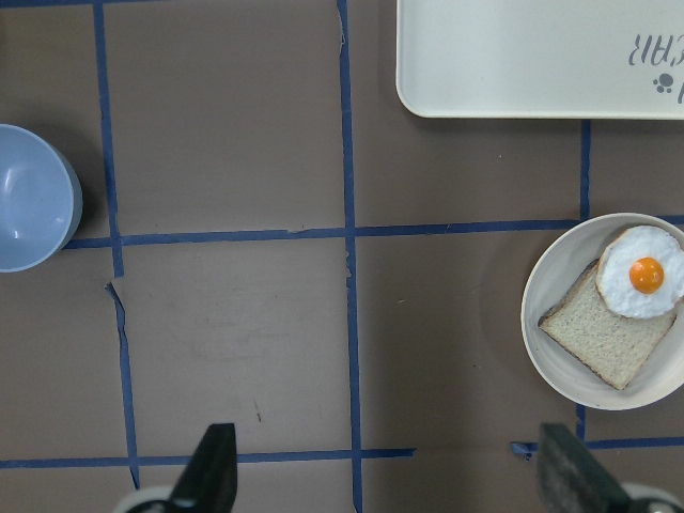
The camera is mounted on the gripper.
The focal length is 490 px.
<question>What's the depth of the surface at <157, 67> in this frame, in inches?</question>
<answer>About 19.3 in.</answer>
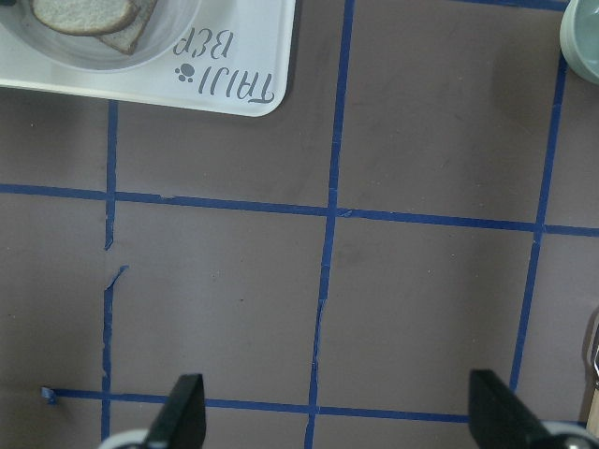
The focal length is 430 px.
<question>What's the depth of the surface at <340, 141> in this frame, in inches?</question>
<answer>About 18.7 in.</answer>
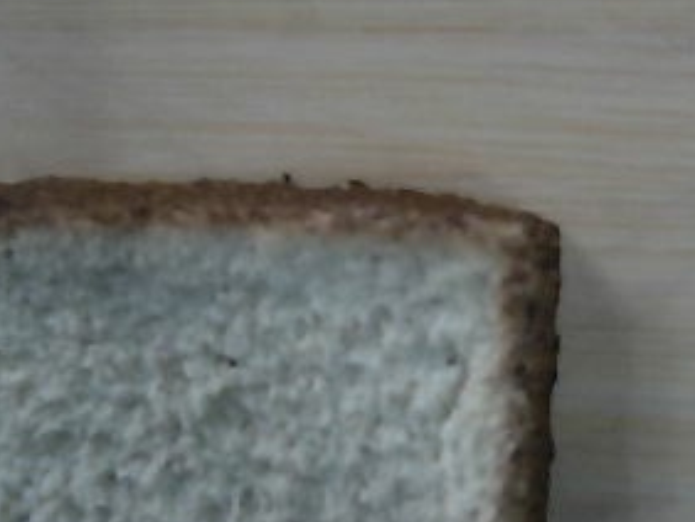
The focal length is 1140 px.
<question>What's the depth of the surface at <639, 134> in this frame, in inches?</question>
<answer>About 5.6 in.</answer>
